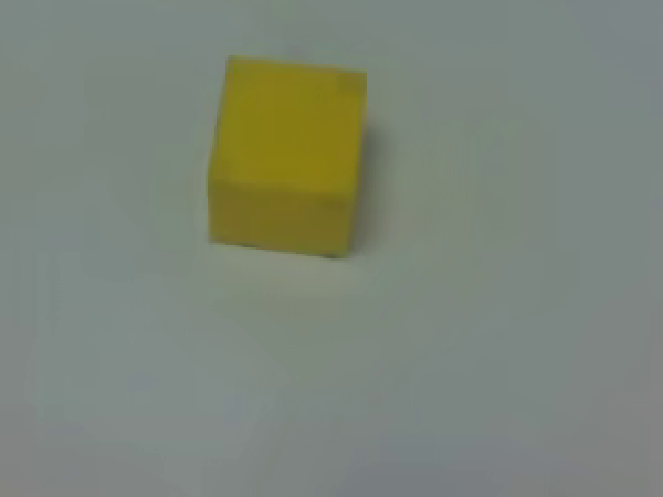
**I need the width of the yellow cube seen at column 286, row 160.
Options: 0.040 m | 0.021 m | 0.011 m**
0.040 m

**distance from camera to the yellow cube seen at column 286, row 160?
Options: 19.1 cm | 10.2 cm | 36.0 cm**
36.0 cm

